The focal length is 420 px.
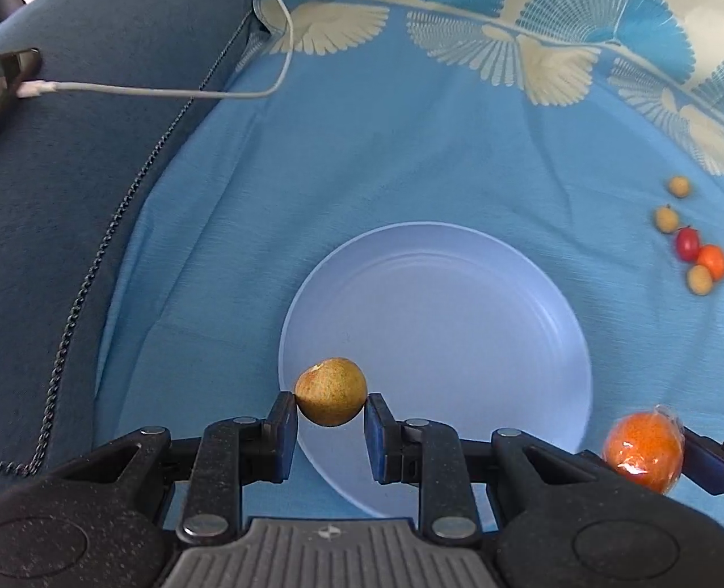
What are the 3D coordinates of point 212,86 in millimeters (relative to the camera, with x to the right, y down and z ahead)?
(-140, -200, 352)

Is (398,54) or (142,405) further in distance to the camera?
(398,54)

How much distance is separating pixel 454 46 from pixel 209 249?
0.38 meters

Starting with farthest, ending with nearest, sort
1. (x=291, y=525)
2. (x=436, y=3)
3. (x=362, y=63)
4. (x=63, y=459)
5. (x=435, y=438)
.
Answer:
(x=436, y=3)
(x=362, y=63)
(x=63, y=459)
(x=435, y=438)
(x=291, y=525)

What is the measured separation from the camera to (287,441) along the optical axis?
0.10 metres

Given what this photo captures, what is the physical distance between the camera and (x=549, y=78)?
42.5 centimetres

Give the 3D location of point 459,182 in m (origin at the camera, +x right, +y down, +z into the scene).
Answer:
(0.082, -0.092, 0.339)

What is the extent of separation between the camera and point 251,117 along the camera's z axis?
35.3cm

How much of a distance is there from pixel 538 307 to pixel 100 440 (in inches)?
11.87

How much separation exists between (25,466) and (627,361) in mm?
397

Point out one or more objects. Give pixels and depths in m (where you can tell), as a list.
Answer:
- pale blue plate [458, 284]: 0.281 m
- small yellow-brown fruit [330, 390]: 0.127 m
- white charging cable [163, 89]

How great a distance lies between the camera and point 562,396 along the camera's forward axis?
244 mm

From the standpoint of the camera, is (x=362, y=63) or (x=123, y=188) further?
(x=362, y=63)

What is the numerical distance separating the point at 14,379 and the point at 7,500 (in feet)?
0.53

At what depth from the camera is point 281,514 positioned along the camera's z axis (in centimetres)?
21.2

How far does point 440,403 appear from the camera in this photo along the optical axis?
0.808 feet

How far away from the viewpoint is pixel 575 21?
433 millimetres

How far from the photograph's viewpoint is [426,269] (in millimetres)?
283
